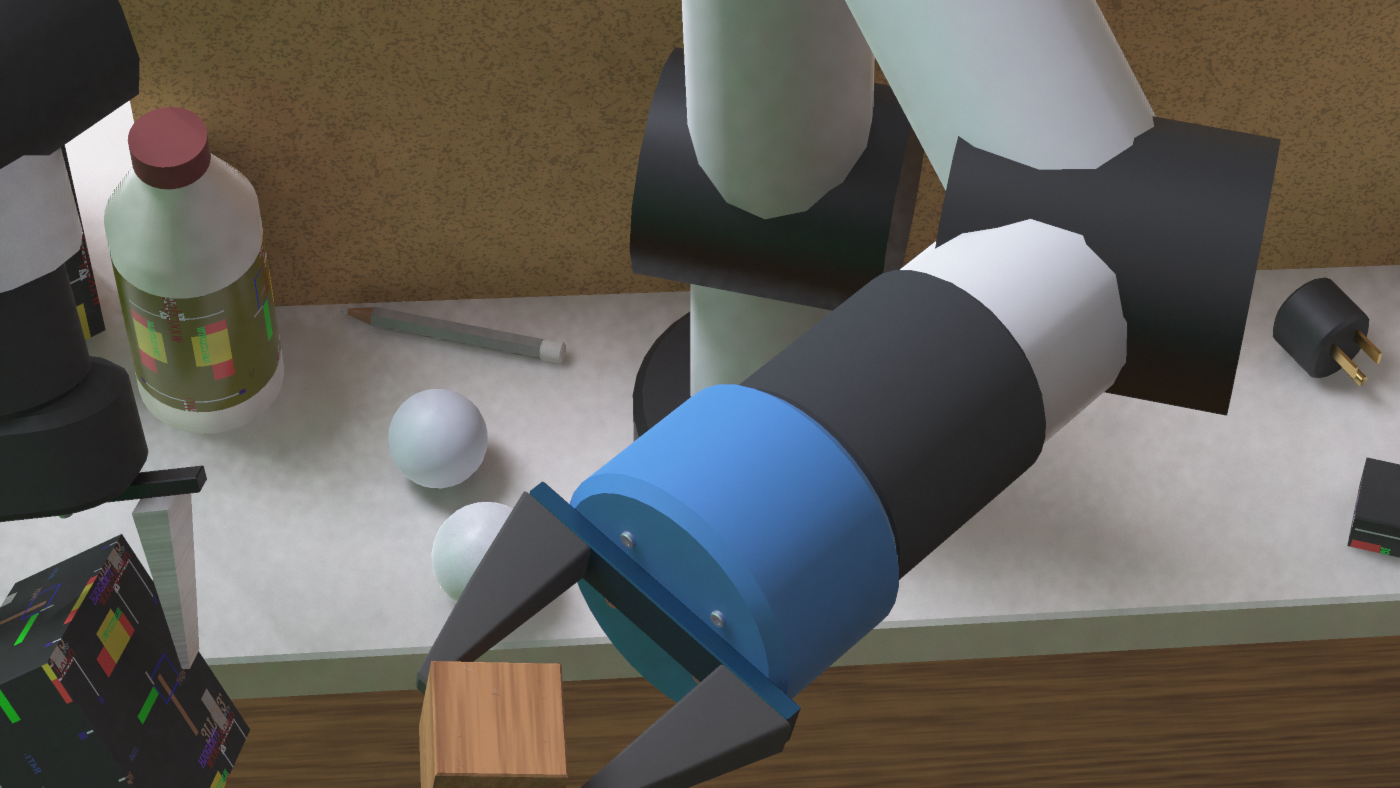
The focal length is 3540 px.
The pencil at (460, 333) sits 1.46 metres from the camera.
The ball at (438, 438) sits 1.40 metres from the camera.
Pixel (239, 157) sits 1.40 metres from the camera.
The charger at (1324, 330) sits 1.43 metres from the camera.
